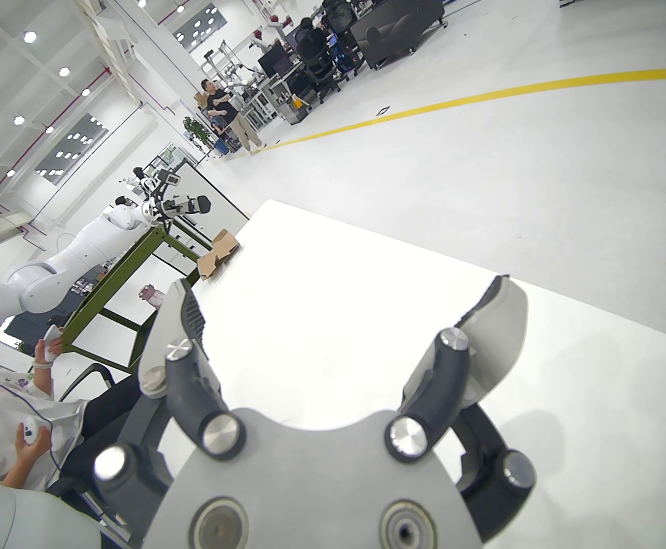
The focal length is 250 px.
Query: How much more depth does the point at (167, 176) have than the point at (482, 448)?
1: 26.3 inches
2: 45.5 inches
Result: 1
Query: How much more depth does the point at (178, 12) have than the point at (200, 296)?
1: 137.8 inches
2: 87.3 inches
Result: 1
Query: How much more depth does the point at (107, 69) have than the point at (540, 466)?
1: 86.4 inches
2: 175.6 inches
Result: 2
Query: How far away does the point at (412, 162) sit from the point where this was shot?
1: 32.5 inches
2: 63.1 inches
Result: 2
